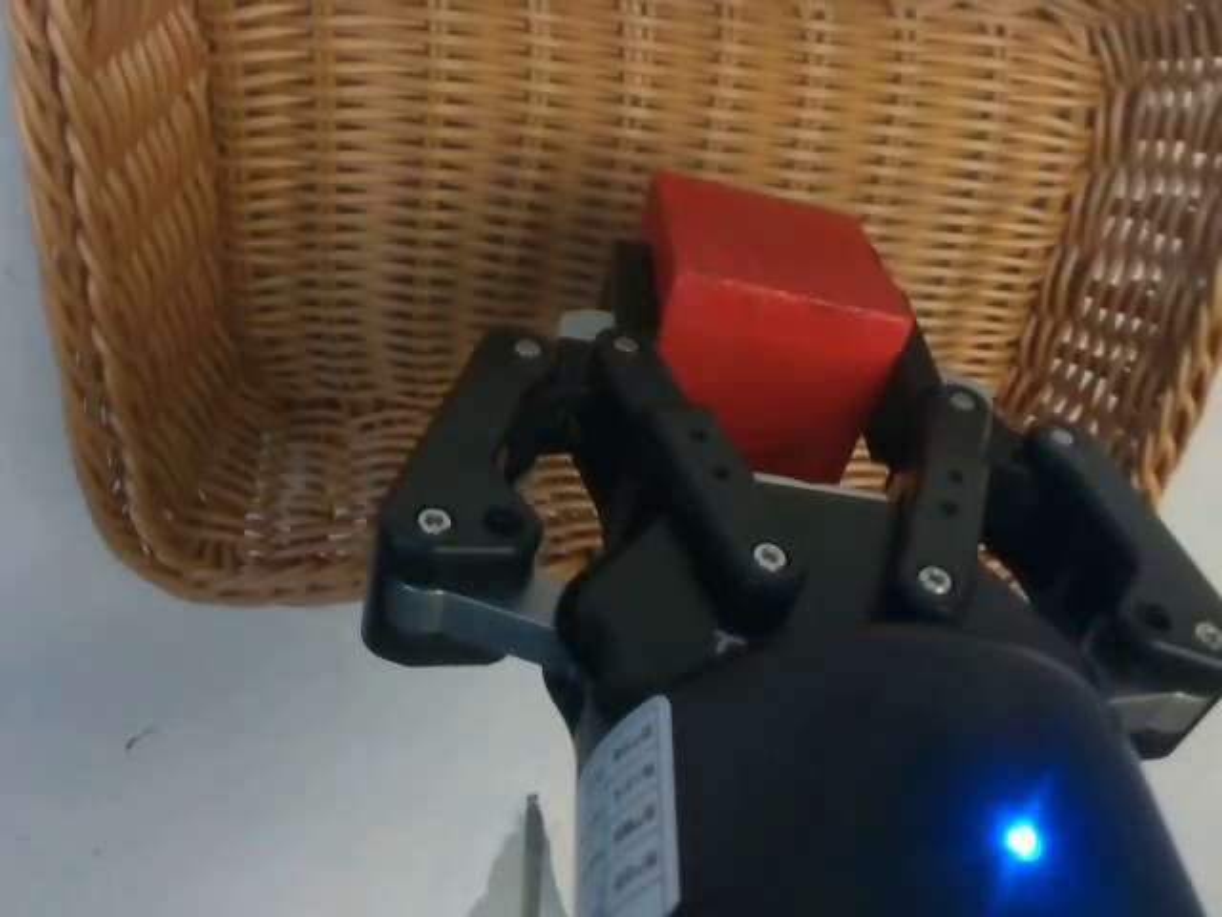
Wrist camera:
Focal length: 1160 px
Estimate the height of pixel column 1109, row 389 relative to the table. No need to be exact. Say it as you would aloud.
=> four centimetres
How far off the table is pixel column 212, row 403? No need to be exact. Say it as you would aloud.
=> three centimetres
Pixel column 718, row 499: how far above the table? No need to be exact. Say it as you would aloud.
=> nineteen centimetres
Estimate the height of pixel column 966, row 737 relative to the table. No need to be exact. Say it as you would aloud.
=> twenty-three centimetres
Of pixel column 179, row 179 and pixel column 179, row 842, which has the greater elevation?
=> pixel column 179, row 179
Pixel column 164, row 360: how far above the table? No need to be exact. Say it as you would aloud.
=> four centimetres
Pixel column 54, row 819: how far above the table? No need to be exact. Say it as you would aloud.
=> zero centimetres
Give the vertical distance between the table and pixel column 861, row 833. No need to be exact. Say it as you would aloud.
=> twenty-four centimetres
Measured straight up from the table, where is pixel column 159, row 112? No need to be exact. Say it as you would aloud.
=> three centimetres
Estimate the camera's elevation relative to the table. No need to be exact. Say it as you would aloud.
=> thirty centimetres
